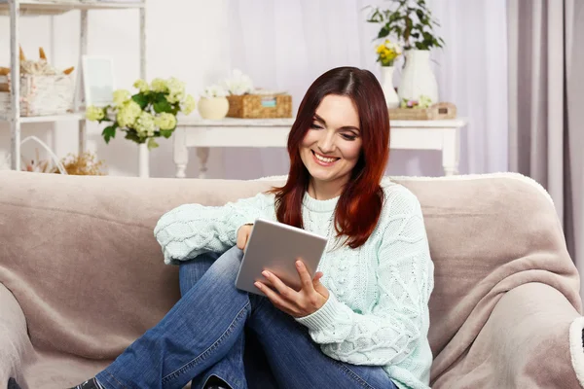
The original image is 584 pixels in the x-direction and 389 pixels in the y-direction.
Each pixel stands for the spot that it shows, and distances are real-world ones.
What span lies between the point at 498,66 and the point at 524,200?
221cm

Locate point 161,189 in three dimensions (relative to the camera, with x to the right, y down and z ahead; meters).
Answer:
(-0.33, -0.01, 2.04)

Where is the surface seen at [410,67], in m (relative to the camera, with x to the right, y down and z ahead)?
(0.52, -0.56, 3.61)

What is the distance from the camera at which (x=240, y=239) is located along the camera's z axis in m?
1.71

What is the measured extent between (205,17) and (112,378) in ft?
9.85

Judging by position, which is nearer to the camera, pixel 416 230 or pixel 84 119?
pixel 416 230

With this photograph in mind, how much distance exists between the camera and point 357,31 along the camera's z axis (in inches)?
163

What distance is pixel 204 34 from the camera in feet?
14.1

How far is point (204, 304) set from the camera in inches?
63.1

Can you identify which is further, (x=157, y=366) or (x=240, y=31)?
(x=240, y=31)

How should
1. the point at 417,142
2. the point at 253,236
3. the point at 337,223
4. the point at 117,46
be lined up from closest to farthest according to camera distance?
the point at 253,236 < the point at 337,223 < the point at 417,142 < the point at 117,46

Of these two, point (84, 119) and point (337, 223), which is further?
point (84, 119)

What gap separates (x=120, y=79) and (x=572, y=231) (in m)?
2.31

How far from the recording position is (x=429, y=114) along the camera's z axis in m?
3.43

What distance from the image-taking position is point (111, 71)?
3.78m

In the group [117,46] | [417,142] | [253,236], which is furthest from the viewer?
[117,46]

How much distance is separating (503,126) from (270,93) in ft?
3.87

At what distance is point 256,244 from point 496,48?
2796mm

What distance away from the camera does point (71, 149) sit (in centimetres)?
404

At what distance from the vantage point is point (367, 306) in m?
1.71

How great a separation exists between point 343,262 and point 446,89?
2468 millimetres

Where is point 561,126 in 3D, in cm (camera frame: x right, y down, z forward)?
(114, -29, 347)

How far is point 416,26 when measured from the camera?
12.1 feet
